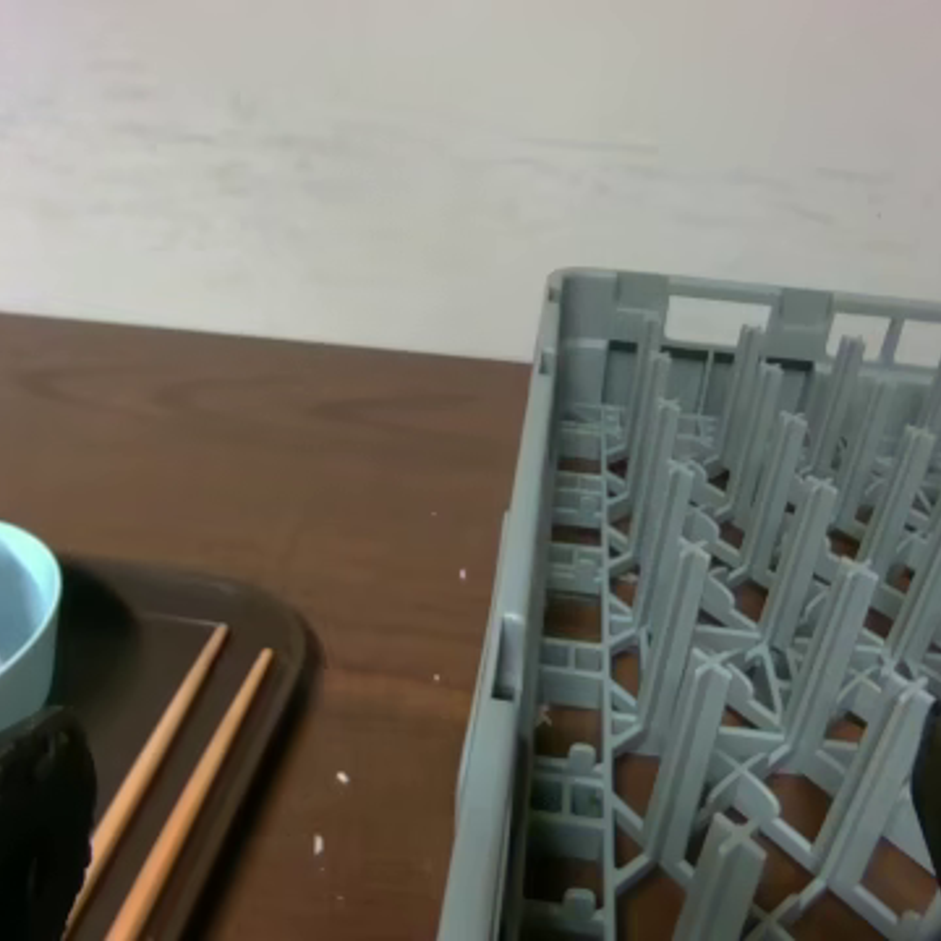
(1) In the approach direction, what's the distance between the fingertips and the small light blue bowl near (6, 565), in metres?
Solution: roughly 0.194m
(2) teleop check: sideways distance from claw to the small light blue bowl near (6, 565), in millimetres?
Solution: left 177mm
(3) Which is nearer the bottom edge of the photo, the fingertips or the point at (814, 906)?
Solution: the point at (814, 906)
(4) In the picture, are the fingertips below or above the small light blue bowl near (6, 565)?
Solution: below
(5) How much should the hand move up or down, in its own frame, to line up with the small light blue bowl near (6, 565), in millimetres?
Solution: down 91mm
